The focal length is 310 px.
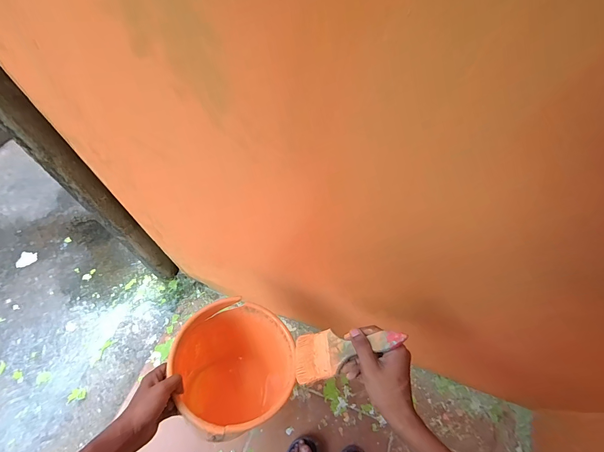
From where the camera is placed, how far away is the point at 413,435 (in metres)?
0.387

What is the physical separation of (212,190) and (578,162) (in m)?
0.593

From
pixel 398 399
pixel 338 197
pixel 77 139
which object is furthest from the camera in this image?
pixel 338 197

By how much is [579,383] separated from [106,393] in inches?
52.29

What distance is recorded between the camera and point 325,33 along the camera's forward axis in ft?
1.630

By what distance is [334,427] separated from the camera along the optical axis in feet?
3.115

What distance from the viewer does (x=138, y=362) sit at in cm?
102.5

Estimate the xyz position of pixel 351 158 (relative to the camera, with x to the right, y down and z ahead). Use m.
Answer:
(0.097, -0.130, 0.599)

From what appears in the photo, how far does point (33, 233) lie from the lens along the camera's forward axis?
5.006 feet

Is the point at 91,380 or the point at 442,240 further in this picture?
the point at 91,380

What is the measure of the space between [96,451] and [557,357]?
96.9 cm

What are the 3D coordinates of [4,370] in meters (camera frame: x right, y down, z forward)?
(-1.153, 0.563, 1.197)

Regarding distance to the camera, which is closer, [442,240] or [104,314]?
[442,240]

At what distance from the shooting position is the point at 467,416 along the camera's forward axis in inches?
38.72

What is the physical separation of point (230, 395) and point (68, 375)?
75.6 cm

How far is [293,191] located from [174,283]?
73.0 centimetres

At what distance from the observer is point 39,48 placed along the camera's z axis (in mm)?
355

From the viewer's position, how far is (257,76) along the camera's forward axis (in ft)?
1.855

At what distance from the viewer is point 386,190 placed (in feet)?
1.897

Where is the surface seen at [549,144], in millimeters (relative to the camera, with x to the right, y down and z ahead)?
(247, -82, 309)

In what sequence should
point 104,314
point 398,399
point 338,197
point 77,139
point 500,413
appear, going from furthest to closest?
1. point 104,314
2. point 500,413
3. point 338,197
4. point 77,139
5. point 398,399

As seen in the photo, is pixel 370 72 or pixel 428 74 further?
pixel 370 72

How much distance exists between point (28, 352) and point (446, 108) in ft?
5.434
